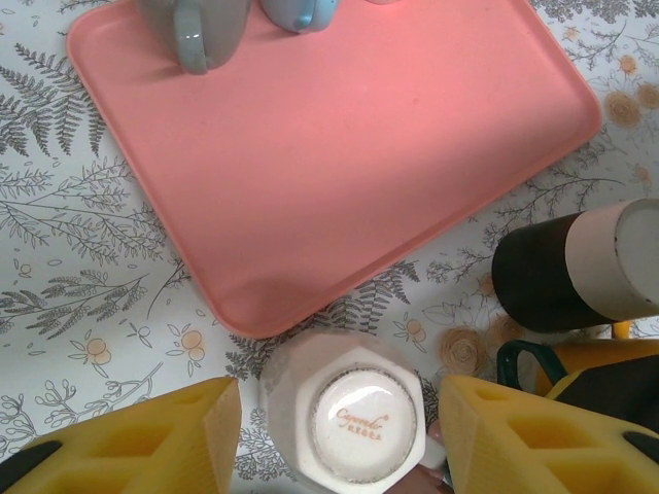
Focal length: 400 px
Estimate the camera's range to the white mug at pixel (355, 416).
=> ~16.7 cm.
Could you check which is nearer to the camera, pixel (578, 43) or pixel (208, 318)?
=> Pixel (208, 318).
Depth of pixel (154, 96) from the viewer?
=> ~29.1 cm.
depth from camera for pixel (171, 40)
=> ~25.3 cm.
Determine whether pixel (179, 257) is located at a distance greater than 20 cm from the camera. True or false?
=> True.
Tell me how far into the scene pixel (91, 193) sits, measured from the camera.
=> ~27.0 cm.
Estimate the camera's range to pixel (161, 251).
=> ~27.1 cm.
